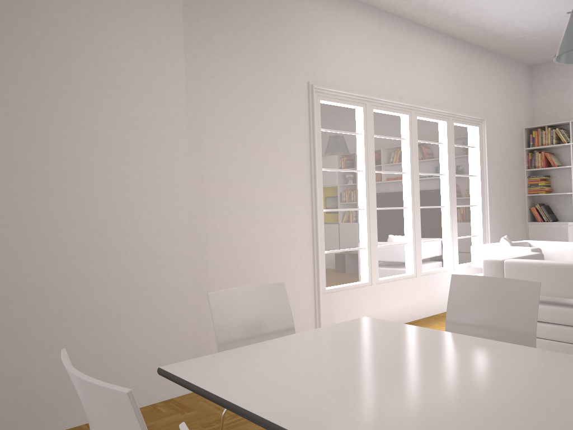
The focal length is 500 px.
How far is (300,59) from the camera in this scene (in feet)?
15.3

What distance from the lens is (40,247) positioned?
9.81 feet

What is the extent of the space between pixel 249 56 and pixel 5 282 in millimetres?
2587

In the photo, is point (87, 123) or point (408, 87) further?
point (408, 87)

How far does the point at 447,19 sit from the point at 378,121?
1578mm

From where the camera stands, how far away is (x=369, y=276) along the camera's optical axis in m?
5.23

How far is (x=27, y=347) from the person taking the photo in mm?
2929

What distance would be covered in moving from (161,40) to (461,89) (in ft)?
14.3

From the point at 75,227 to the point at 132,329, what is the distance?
2.60 feet

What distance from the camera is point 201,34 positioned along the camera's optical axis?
3978mm

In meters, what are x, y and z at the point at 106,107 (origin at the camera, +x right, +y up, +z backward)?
(-1.19, 0.64, -3.28)

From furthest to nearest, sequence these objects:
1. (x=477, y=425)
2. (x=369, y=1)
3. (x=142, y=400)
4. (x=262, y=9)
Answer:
(x=369, y=1), (x=262, y=9), (x=142, y=400), (x=477, y=425)

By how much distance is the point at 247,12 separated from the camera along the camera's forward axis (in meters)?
4.28

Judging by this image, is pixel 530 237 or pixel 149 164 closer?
pixel 149 164

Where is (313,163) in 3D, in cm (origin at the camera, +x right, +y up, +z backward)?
(26, 39, -471)

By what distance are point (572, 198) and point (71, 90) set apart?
6833mm

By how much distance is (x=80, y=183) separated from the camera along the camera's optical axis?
3.16m

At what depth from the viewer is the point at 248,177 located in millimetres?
4240

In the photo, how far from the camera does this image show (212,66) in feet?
13.2

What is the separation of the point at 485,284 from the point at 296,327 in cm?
226

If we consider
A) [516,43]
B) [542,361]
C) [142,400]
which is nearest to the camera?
[542,361]

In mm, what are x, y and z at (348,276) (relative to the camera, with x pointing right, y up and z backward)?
(640, -741, -5087)

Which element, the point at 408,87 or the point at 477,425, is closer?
the point at 477,425
